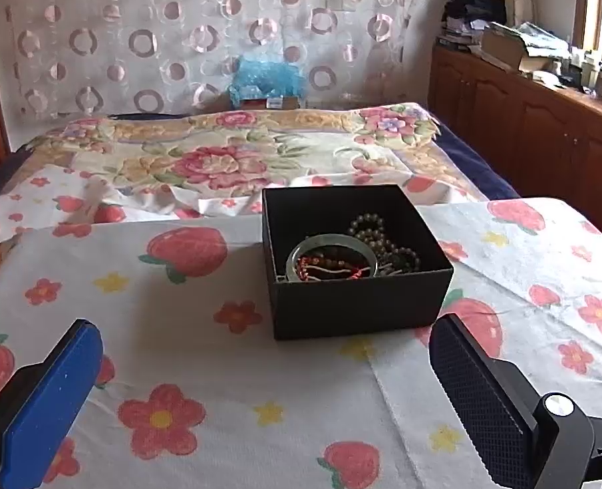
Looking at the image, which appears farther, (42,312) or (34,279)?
(34,279)

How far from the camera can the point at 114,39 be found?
1730 millimetres

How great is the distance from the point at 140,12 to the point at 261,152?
1180 mm

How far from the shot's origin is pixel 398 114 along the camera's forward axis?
1.462 meters

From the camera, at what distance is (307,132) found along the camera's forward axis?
4.458 ft

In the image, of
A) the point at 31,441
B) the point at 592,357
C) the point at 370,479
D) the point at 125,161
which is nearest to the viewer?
the point at 31,441

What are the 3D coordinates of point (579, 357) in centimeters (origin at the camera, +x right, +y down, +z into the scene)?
(23.3, 9.9, 27.5)

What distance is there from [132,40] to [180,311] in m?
1.955

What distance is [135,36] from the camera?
5.738ft

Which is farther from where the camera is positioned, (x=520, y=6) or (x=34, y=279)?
(x=520, y=6)

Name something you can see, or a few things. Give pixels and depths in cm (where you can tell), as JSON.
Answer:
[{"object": "open black box", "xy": [358, 296], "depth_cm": 27.5}, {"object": "red string bracelet", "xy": [327, 271]}, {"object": "strawberry-print cloth", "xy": [201, 418], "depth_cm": 23.6}, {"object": "floral quilt", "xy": [241, 160], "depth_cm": 119.8}]

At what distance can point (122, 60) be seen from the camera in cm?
180.3

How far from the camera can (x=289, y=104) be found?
1.938 m

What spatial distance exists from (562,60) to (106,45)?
224.9 centimetres

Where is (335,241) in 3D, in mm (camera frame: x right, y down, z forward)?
(29, -3, 342)

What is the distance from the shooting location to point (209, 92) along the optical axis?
203.4cm

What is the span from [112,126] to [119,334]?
1238 mm

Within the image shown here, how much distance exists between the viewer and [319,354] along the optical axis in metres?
0.286
